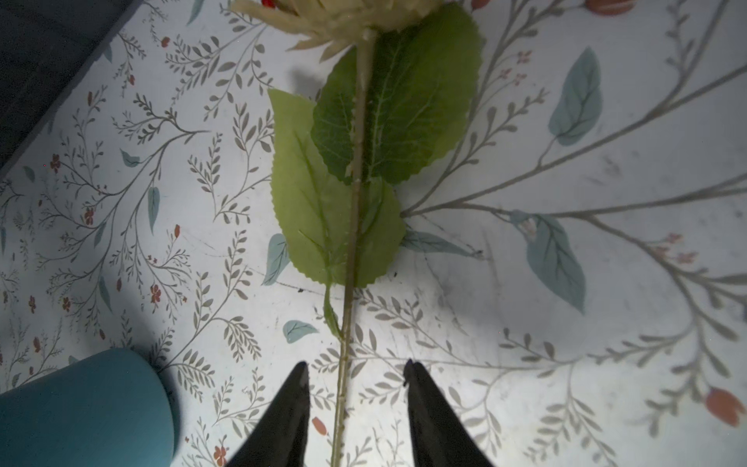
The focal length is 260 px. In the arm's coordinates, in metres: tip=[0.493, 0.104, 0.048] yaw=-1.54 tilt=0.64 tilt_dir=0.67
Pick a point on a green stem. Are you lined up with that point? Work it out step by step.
Green stem: pixel (364, 67)
Going straight down, the gripper lands at: (385, 342)
Error right in the image ≈ 0.001 m
Error up in the image ≈ 0.108 m
Image right, in the arm's axes = (cos(yaw), sin(yaw)) = (cos(-1.54), sin(-1.54)) = (0.031, -1.000)
Image up, in the arm's axes = (-sin(yaw), cos(yaw)) = (1.000, 0.031)
Move = error right × image right + error up × image up = 0.001 × (0.031, -1.000) + 0.108 × (1.000, 0.031) = (0.108, 0.002) m
New position = tip + move = (0.493, 0.104) + (0.108, 0.002) = (0.601, 0.106) m
Distance to move = √(0.108² + 0.002²) = 0.108 m
Lined up (within 0.02 m)? 0.108 ≥ 0.02, so no
